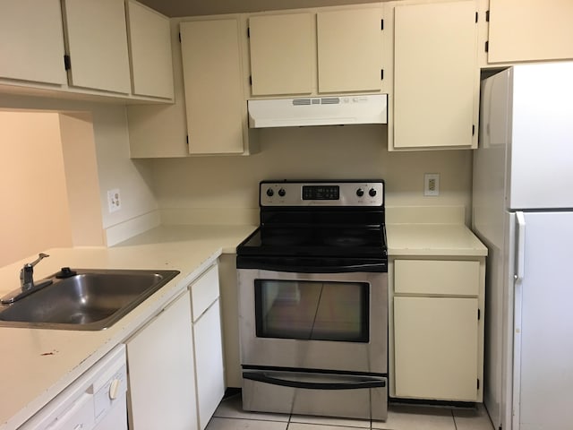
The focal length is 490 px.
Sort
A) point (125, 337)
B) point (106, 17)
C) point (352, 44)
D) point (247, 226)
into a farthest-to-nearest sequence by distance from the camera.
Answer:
point (247, 226) → point (352, 44) → point (106, 17) → point (125, 337)

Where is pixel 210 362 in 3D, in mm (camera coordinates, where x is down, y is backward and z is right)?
(693, -2309, -356)

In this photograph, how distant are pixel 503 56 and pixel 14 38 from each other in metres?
2.03

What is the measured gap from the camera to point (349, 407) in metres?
2.39

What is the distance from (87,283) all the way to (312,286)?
3.26ft

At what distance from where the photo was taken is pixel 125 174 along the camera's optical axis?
8.86ft

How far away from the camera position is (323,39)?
2428 millimetres

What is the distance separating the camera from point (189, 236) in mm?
2686

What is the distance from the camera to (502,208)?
2.09m

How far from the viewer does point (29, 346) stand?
4.33 feet

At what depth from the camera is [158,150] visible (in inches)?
106

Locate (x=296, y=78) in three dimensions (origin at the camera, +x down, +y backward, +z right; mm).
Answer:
(-690, -2477, 52)

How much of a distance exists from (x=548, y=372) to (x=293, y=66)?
1817 millimetres

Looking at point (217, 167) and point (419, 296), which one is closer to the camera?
point (419, 296)

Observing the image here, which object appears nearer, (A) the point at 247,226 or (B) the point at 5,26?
(B) the point at 5,26

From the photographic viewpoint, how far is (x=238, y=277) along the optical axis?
2.37m

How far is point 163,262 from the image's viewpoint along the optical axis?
2150 millimetres

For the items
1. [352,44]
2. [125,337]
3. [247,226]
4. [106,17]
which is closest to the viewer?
[125,337]

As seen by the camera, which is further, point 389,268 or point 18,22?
point 389,268

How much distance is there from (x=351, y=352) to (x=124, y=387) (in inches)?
46.6

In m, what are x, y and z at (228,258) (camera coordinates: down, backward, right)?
(0.21, -2.43, -0.29)

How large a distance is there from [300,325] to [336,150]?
41.2 inches

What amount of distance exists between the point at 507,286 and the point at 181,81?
1.88 meters
